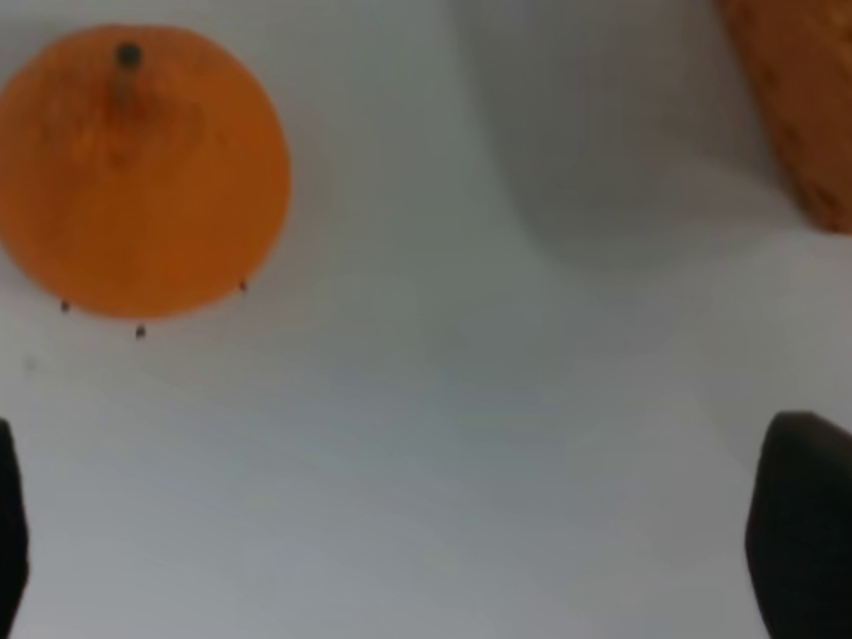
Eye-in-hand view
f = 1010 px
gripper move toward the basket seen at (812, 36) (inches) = right 4.4, up 0.9, forward 6.1
